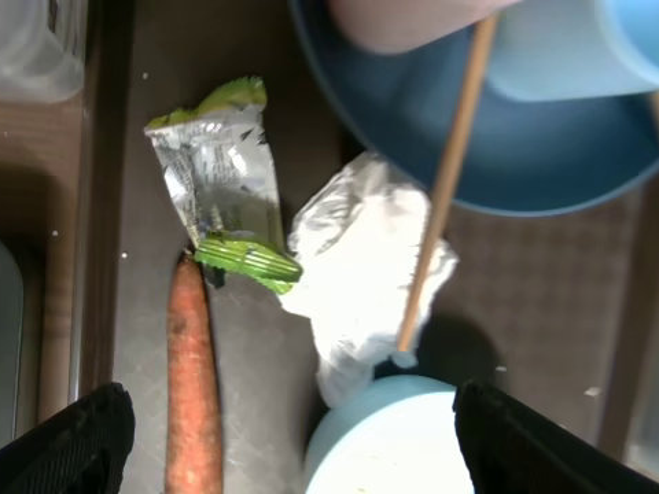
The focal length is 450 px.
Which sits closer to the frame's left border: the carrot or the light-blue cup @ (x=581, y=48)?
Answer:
The carrot.
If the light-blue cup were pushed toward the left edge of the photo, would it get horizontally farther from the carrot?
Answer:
No.
